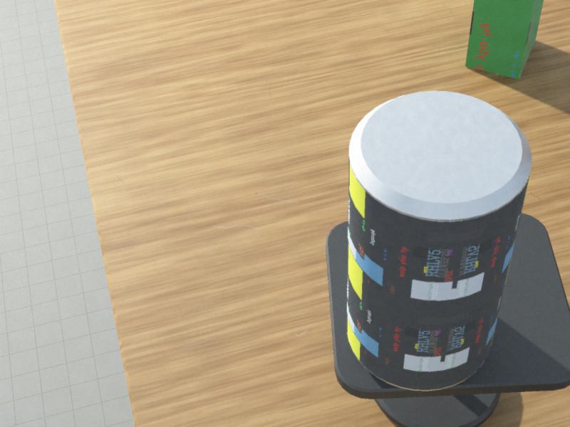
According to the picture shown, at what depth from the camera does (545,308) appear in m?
0.430

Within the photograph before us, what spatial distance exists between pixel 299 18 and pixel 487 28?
153 mm

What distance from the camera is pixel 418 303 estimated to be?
35.2 centimetres

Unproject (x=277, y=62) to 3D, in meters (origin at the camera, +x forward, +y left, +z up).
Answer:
(0.679, 0.006, 0.112)

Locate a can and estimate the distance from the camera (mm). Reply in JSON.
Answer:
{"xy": [431, 235], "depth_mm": 321}

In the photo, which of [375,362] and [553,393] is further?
[553,393]

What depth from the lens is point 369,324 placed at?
38.1 cm

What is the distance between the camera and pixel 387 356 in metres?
0.387

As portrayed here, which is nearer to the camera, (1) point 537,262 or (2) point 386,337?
(2) point 386,337

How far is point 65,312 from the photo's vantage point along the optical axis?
62.91 inches

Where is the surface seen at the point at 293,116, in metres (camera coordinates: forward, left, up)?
(0.640, -0.006, 0.068)

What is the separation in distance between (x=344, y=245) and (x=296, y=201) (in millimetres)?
130

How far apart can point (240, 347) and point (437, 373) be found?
0.155 m

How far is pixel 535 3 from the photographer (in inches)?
24.19

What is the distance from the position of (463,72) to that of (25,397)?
1.070 metres

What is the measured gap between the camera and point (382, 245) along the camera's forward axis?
337mm

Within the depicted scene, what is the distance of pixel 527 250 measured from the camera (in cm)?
45.3

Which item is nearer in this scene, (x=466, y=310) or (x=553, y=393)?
(x=466, y=310)
